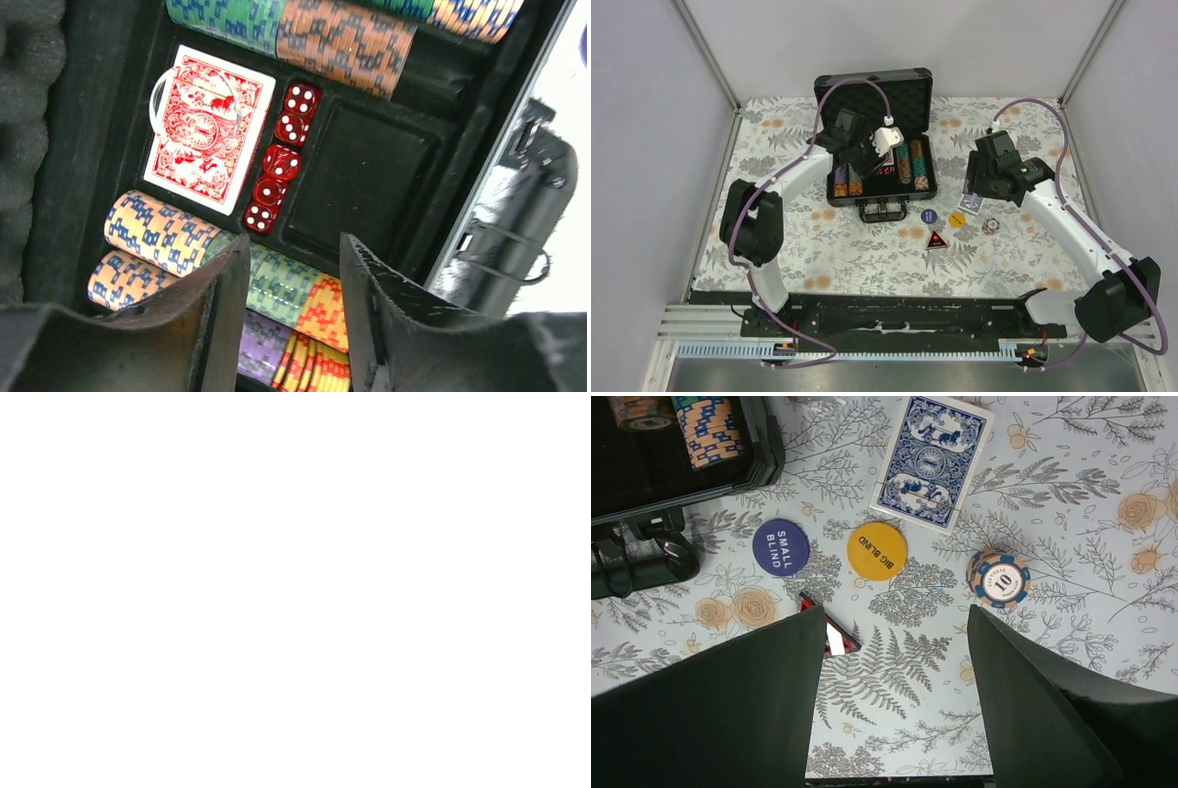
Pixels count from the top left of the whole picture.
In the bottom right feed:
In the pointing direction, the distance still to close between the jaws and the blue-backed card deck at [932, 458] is 15.1 centimetres.
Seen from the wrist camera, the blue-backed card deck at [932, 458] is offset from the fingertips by 2.6 centimetres right.
